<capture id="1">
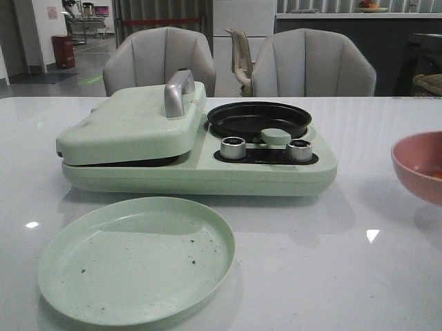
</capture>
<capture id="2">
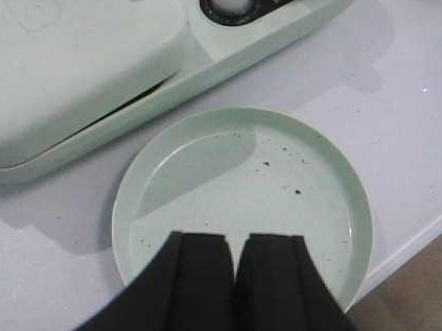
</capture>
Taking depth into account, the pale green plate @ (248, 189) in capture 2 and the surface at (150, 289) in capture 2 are 30.3 centimeters apart.
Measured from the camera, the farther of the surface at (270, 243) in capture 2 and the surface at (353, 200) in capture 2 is the surface at (353, 200) in capture 2.
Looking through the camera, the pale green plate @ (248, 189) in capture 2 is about 39.1 centimeters away.
